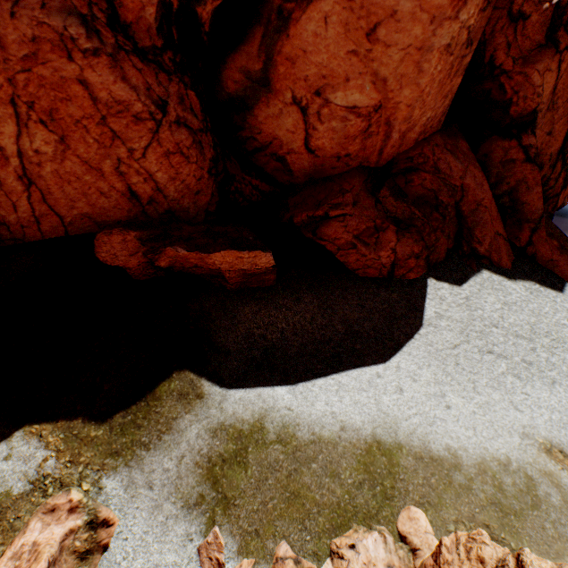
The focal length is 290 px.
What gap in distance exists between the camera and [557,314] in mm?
13883

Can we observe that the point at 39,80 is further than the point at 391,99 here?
No

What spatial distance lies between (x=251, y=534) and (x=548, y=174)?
29290 millimetres

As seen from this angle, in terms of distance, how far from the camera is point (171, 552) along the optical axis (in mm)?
6394

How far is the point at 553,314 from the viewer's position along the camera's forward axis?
1376 centimetres

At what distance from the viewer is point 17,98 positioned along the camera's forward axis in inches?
361

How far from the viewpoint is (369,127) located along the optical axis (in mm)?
13859

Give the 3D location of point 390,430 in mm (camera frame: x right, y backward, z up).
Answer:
(3080, -8294, -4241)

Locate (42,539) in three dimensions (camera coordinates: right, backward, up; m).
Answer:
(-4.68, -5.55, -4.96)

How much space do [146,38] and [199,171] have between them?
16.2ft

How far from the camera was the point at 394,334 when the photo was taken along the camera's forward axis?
36.0 ft

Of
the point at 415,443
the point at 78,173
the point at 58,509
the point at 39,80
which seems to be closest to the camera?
the point at 58,509

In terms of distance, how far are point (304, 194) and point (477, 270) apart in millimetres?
9295

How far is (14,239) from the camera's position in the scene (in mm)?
10856

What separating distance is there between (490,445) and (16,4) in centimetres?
1919

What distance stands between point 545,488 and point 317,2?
1829cm

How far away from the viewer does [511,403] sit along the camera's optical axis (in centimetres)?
967

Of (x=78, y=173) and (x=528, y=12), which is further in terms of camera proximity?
(x=528, y=12)

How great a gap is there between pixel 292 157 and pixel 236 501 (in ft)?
47.1

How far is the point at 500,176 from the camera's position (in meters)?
17.3

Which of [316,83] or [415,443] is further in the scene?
[316,83]

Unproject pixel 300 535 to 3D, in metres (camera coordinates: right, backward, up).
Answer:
(0.37, -6.66, -5.84)

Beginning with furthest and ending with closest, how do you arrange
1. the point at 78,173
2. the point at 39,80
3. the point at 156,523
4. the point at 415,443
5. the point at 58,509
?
the point at 78,173, the point at 39,80, the point at 415,443, the point at 156,523, the point at 58,509
